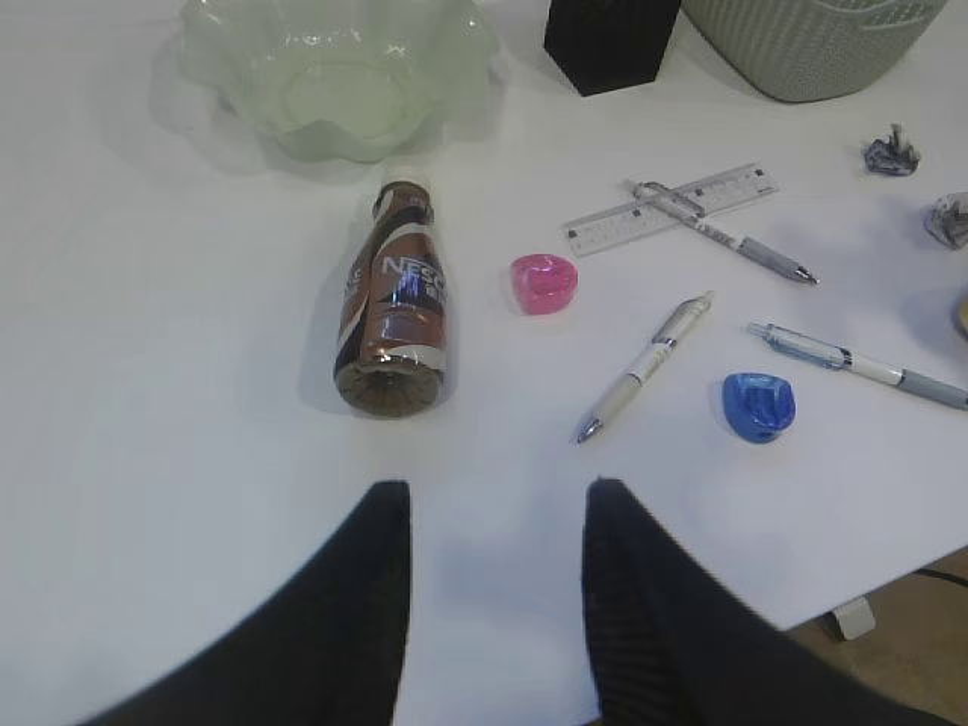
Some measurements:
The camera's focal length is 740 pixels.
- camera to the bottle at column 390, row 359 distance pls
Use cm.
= 37.1
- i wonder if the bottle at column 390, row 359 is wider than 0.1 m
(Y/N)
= N
